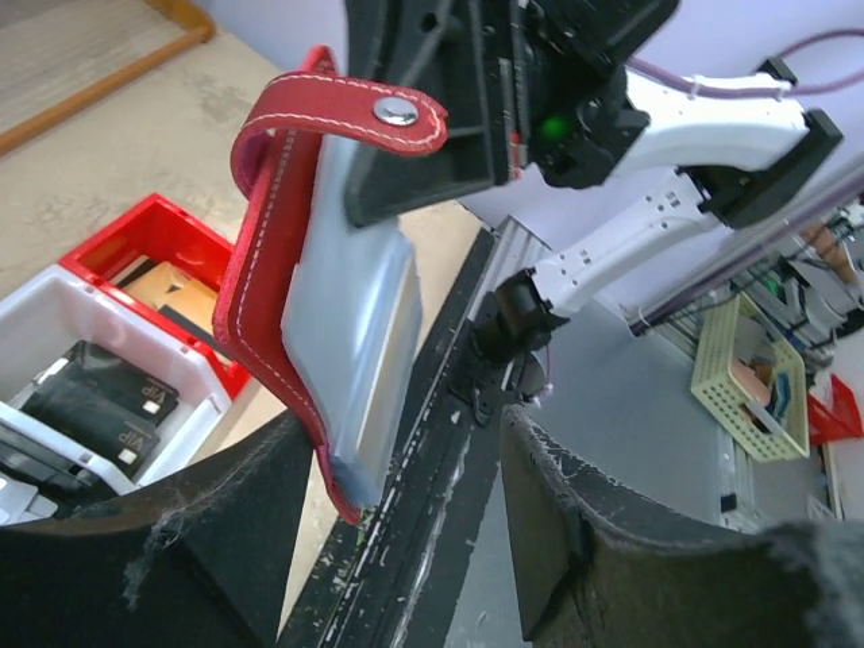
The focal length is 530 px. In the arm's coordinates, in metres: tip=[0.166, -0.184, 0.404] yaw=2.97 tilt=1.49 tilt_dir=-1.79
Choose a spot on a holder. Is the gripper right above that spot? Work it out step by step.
Holder: at (278, 284)
Going straight down, the gripper lands at: (387, 437)
Error right in the image ≈ -0.045 m
Error up in the image ≈ 0.015 m
Image right, in the arm's axes = (cos(yaw), sin(yaw)) = (cos(2.97), sin(2.97)) = (-0.985, 0.171)
Image up, in the arm's axes = (-sin(yaw), cos(yaw)) = (-0.171, -0.985)
Move = error right · image right + error up · image up = -0.045 · (-0.985, 0.171) + 0.015 · (-0.171, -0.985) = (0.042, -0.022) m
Target = tip + move = (0.166, -0.184) + (0.042, -0.022) = (0.208, -0.206) m
Distance to move = √(0.042² + (-0.022)²) = 0.047 m
Lined up (within 0.02 m)? 0.047 ≥ 0.02, so no
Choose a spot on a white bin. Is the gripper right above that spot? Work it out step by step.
White bin: at (56, 304)
Going straight down, the gripper lands at: (387, 437)
Error right in the image ≈ -0.178 m
Error up in the image ≈ 0.213 m
Image right, in the arm's axes = (cos(yaw), sin(yaw)) = (cos(2.97), sin(2.97)) = (-0.985, 0.171)
Image up, in the arm's axes = (-sin(yaw), cos(yaw)) = (-0.171, -0.985)
Move = error right · image right + error up · image up = -0.178 · (-0.985, 0.171) + 0.213 · (-0.171, -0.985) = (0.139, -0.240) m
Target = tip + move = (0.166, -0.184) + (0.139, -0.240) = (0.305, -0.424) m
Distance to move = √(0.139² + (-0.240)²) = 0.277 m
Lined up (within 0.02 m)? 0.277 ≥ 0.02, so no
